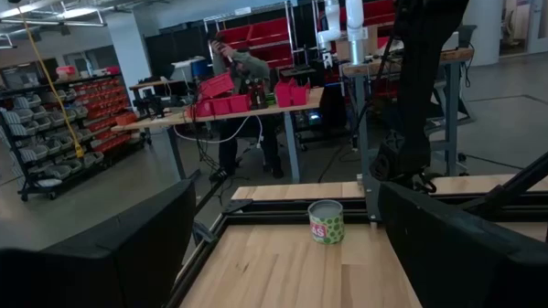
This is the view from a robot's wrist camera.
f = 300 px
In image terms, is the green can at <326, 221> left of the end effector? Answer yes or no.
No
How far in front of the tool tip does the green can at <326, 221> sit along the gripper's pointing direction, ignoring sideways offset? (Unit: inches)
14.0
